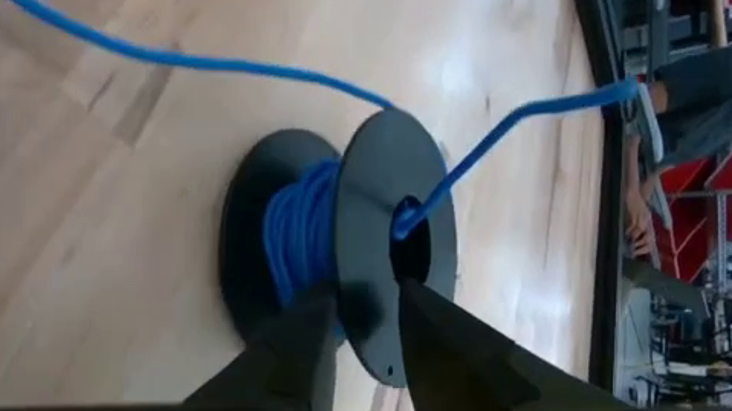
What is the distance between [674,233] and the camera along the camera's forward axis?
121.33 inches

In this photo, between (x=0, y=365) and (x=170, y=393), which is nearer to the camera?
(x=0, y=365)

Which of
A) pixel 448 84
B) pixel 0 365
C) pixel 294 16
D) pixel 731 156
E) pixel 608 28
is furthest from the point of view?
pixel 731 156

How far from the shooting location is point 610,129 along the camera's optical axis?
59.3cm

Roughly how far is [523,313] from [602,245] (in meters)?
0.285

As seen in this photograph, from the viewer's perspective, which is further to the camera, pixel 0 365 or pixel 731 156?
pixel 731 156

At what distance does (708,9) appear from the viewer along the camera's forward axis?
3.534m

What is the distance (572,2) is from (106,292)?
17.66 inches

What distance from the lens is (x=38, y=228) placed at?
0.076 metres

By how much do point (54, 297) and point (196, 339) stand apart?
0.032 metres

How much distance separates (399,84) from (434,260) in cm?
8.1

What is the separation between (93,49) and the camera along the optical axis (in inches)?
3.35

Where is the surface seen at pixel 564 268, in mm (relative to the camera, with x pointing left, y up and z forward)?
(-149, -47, 386)

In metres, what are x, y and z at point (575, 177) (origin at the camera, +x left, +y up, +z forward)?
(-0.170, 0.022, 0.422)

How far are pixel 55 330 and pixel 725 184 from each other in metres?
3.148

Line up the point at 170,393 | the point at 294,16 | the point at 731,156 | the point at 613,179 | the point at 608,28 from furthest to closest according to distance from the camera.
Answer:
1. the point at 731,156
2. the point at 613,179
3. the point at 608,28
4. the point at 294,16
5. the point at 170,393

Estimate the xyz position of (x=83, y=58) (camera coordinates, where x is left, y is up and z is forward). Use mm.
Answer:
(50, 26, 83)

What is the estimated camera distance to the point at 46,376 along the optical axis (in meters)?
0.076

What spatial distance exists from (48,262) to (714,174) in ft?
10.458

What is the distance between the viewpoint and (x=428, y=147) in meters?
0.120

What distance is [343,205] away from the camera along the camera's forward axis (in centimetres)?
9.4

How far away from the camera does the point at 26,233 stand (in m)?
0.074
